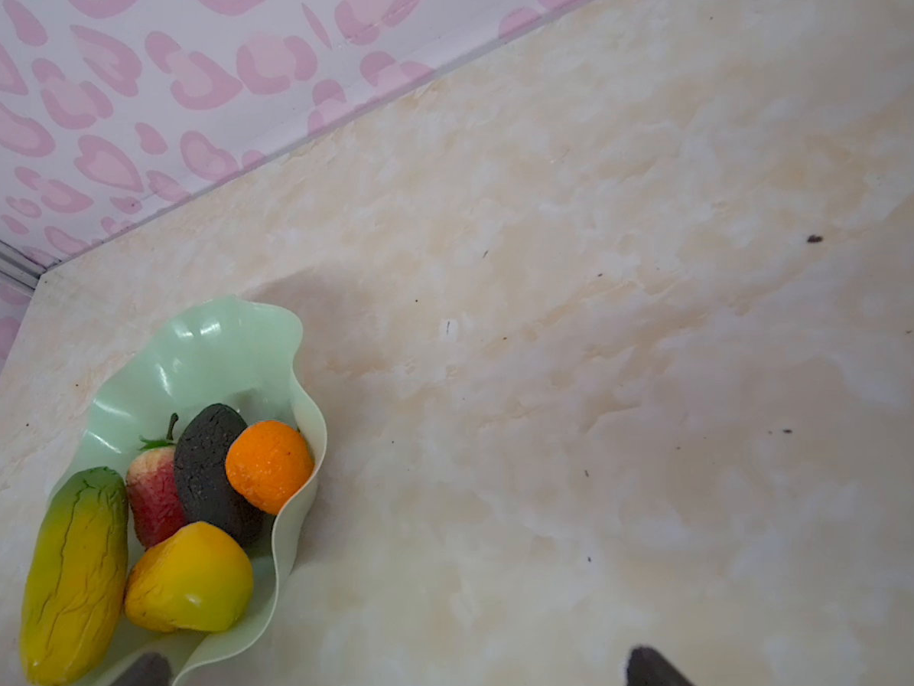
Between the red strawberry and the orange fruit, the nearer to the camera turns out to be the orange fruit.
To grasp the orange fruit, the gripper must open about 1.7 inches.
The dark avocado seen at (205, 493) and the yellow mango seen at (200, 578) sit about 2.6 inches from each other.
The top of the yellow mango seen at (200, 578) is 3.1 inches above the tabletop.
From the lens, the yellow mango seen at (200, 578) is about 9.3 inches away.
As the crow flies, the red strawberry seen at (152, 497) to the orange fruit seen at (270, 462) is 4.1 inches.
